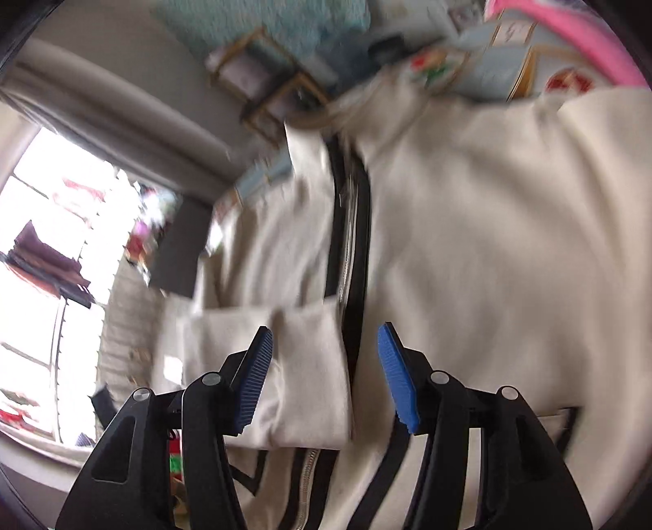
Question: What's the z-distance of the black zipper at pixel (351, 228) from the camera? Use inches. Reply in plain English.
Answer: Its depth is about 8.6 in.

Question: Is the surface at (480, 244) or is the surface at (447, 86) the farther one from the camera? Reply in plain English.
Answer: the surface at (447, 86)

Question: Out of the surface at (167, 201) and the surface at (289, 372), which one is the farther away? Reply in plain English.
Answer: the surface at (167, 201)

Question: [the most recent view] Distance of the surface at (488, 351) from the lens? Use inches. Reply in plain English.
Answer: It's roughly 4.2 in from the lens.

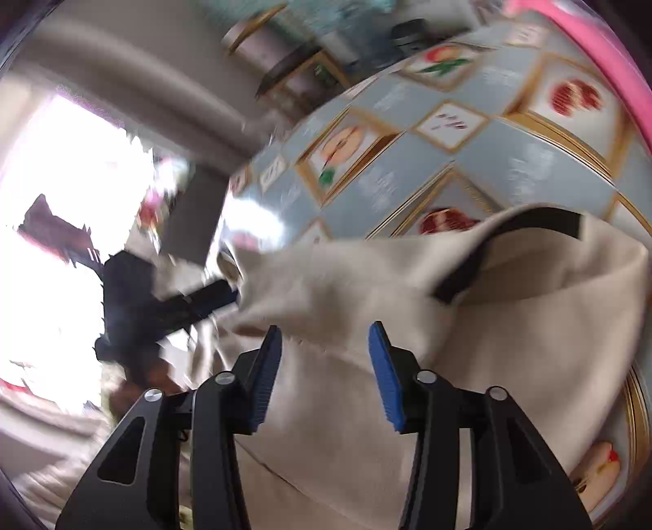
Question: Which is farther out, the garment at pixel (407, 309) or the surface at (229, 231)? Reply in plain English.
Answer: The surface at (229, 231), by depth.

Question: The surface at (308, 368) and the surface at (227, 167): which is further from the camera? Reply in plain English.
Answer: It would be the surface at (227, 167).

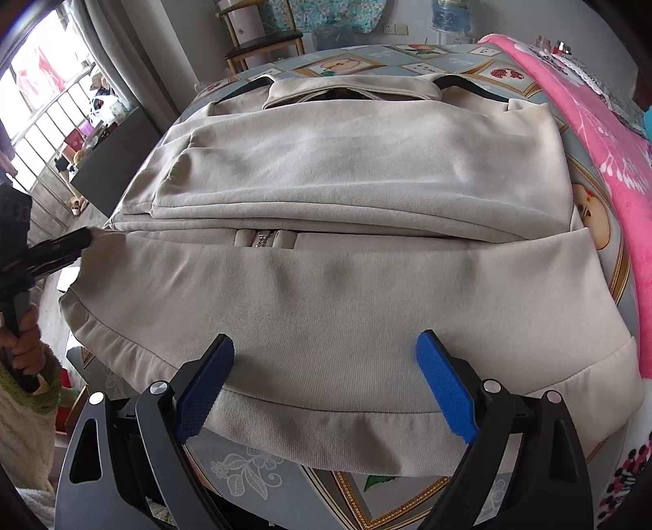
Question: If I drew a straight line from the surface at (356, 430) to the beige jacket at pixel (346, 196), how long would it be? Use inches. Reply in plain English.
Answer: Estimated: 4.7 in.

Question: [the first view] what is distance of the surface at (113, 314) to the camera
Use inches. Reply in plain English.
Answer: About 67.5 in.

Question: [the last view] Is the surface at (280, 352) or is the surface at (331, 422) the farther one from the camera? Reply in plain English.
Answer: The surface at (280, 352) is deeper.

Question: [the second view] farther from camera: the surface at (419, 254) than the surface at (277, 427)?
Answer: no

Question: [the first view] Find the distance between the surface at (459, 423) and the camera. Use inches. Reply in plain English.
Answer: I'd say 2.4 in.

